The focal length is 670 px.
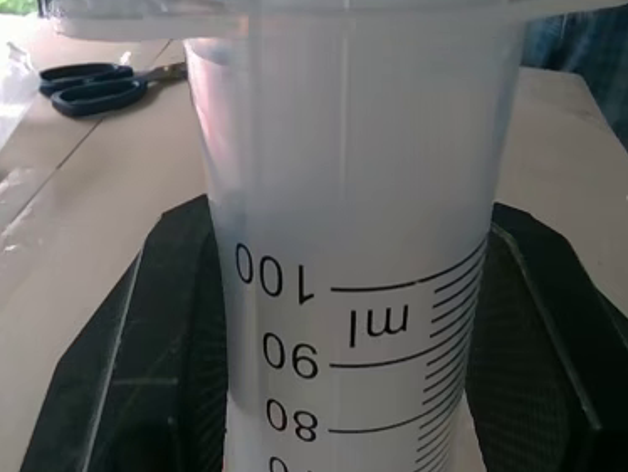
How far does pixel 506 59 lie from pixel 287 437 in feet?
0.169

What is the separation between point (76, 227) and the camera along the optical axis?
1.182 ft

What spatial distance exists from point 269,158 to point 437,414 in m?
0.040

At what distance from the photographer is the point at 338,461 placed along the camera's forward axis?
0.274ft

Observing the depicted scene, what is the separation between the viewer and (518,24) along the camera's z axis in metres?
0.066

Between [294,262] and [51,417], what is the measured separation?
2.8 centimetres

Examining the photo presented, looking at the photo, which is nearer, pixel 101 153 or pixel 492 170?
pixel 492 170

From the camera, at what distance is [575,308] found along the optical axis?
6.8cm

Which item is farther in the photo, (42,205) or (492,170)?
(42,205)

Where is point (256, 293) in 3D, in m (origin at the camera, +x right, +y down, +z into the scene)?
(-0.007, 0.006, 0.075)

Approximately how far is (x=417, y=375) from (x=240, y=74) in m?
0.040

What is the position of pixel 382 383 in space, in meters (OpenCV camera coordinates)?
(0.008, 0.017, 0.077)

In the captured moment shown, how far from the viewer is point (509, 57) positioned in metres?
0.066

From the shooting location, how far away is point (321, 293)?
71 mm

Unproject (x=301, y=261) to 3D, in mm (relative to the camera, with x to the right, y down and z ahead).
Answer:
(-1, 3, 70)

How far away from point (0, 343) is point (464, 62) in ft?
0.919

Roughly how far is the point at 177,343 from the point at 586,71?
755mm

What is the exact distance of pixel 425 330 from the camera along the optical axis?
0.075 m

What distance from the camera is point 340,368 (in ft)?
0.249

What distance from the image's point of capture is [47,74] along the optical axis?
0.485m

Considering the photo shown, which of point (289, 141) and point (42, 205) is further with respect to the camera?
point (42, 205)
